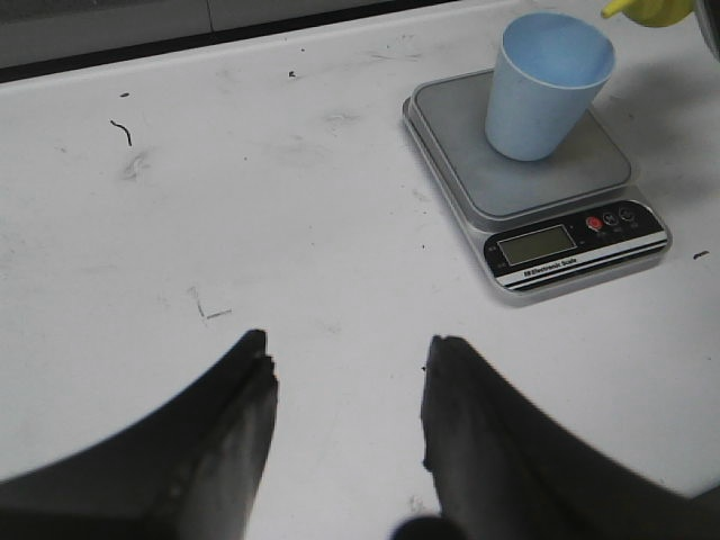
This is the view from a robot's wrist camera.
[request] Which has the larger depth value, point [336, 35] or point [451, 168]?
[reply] Point [336, 35]
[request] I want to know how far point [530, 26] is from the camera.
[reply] 380 millimeters
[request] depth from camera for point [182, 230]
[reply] 410 millimeters
